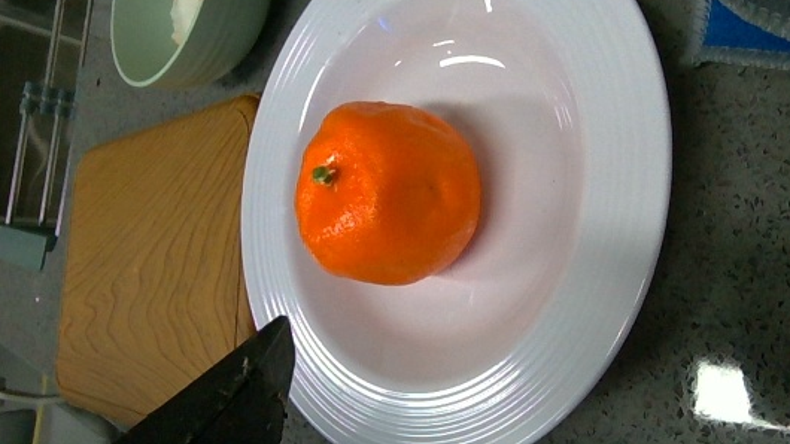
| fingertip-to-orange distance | 11.0 cm |
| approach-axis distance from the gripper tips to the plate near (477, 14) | 16.6 cm |
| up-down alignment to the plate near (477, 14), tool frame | 1.5 cm up |
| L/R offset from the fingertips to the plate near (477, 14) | 0.8 cm left |
